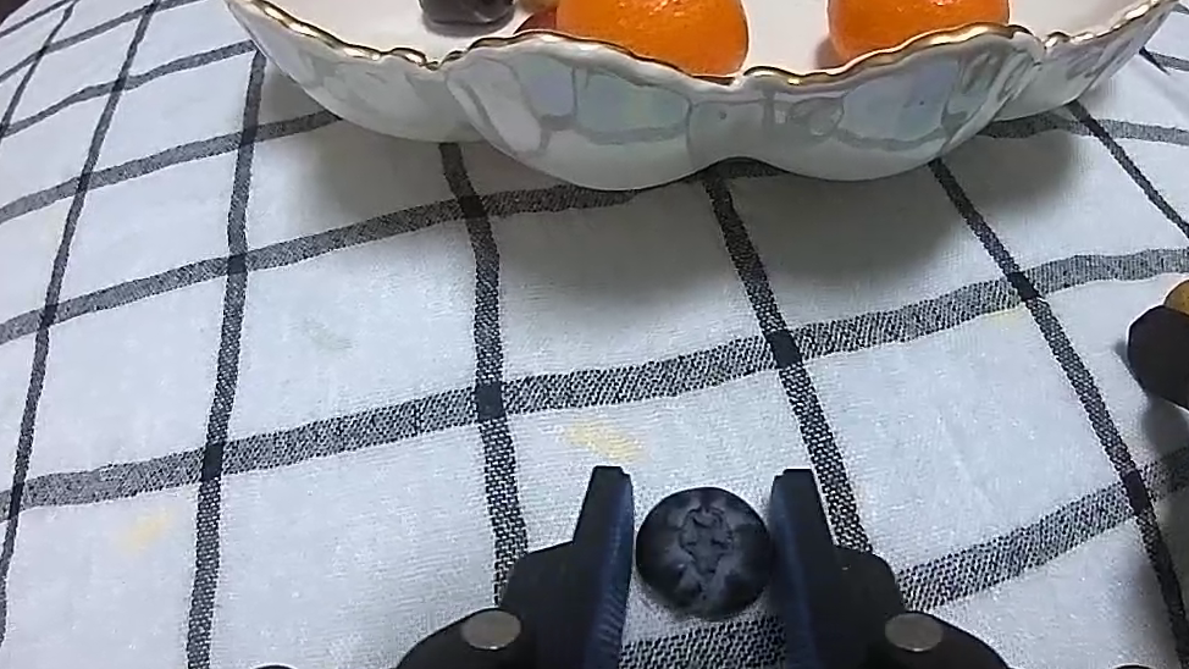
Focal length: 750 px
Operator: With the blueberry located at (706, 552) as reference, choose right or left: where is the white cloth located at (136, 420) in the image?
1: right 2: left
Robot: 2
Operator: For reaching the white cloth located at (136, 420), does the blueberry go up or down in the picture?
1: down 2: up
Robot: 2
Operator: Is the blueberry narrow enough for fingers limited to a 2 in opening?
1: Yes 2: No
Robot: 1
